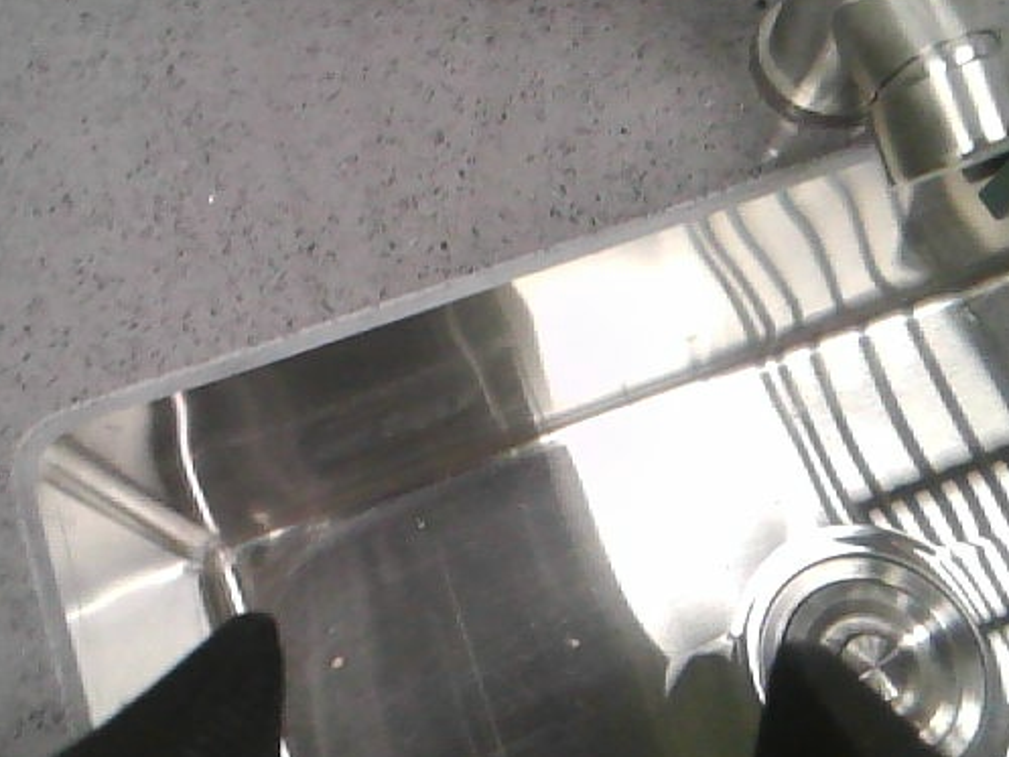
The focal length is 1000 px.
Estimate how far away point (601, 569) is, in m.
0.48
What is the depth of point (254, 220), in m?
0.33
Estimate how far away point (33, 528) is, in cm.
29.0
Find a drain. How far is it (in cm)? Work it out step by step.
Position in the image: (863, 591)
Edges: (750, 587), (999, 678)
Size in the image = √((999 − 750)² + (678 − 587)²) = 265 px
Real size ≈ 12.2 cm
Depth = focal length × real size ÷ size in the image = 1000 × 12.2 ÷ 265 = 46.0 cm
